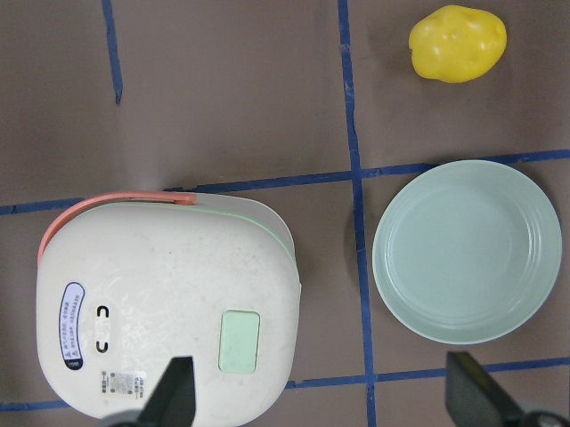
Operator: If you ran np.flipud on the photo, which side would the rice cooker appear on, left or right?
Robot: left
Operator: Would the NumPy slice img[:, :img.shape[1] // 2] include the rice cooker?
Robot: yes
